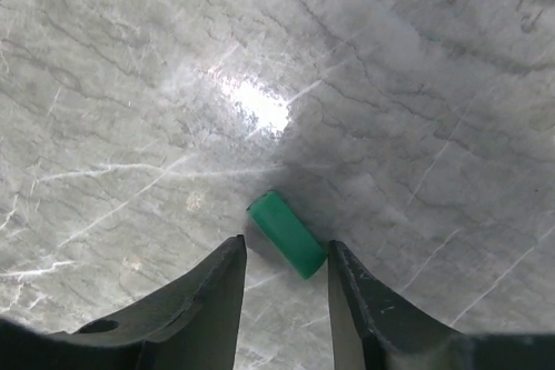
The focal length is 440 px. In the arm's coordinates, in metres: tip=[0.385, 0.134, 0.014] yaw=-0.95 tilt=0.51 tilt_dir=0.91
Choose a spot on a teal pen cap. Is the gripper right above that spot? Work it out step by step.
Teal pen cap: at (286, 233)
Going straight down, the gripper lands at: (287, 248)
Offset right in the picture: about 0.000 m
Offset up in the picture: about 0.005 m
Picture right, in the arm's axes = (cos(yaw), sin(yaw)) = (cos(-0.95), sin(-0.95)) = (0.582, -0.813)
Picture up, in the arm's axes = (-sin(yaw), cos(yaw)) = (0.813, 0.582)
Move = offset right * picture right + offset up * picture up = 0.000 * (0.582, -0.813) + 0.005 * (0.813, 0.582) = (0.004, 0.003) m
Target = tip + move = (0.385, 0.134) + (0.004, 0.003) = (0.389, 0.137) m
Distance to move = sqrt(0.004^2 + 0.003^2) = 0.005 m
Lined up (within 0.02 m)? 0.005 < 0.02, so yes
